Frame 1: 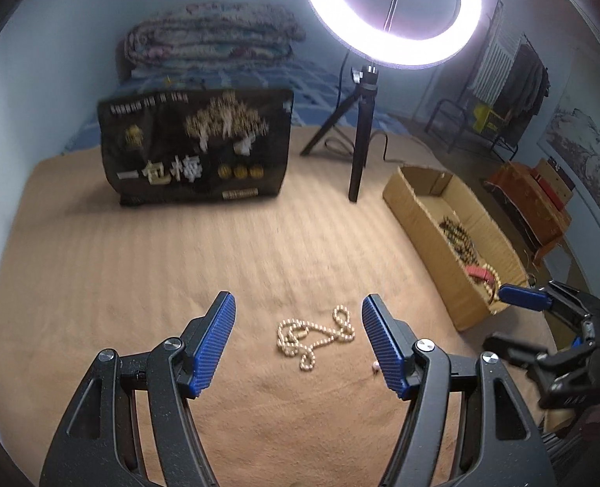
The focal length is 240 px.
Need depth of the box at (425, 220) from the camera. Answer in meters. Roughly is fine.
It's roughly 0.29m from the lens.
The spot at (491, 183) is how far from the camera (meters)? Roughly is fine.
Close to 1.28m.
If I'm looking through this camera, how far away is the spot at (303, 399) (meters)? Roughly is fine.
Depth: 0.18m.
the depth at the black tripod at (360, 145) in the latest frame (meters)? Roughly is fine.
That's 0.32m.
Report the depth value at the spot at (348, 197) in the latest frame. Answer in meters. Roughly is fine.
The spot at (348, 197) in the latest frame sits about 0.36m away.
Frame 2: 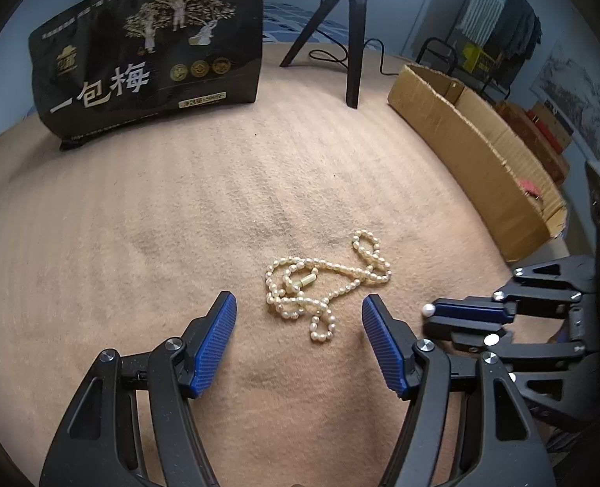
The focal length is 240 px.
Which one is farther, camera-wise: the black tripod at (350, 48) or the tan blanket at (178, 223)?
My answer is the black tripod.
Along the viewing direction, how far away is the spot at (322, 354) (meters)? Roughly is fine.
The depth is 0.12m.
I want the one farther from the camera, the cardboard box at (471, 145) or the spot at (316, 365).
The cardboard box at (471, 145) sits farther back.
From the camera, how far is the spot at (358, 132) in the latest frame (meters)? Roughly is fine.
I'd say 0.22m.
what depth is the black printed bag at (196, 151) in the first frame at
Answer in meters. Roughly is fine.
Approximately 0.25m.
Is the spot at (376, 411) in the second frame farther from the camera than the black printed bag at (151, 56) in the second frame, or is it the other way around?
It's the black printed bag at (151, 56) in the second frame.
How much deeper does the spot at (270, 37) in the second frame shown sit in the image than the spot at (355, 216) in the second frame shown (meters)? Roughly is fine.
It's 0.21m deeper.
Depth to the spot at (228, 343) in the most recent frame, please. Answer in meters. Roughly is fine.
Looks like 0.11m.
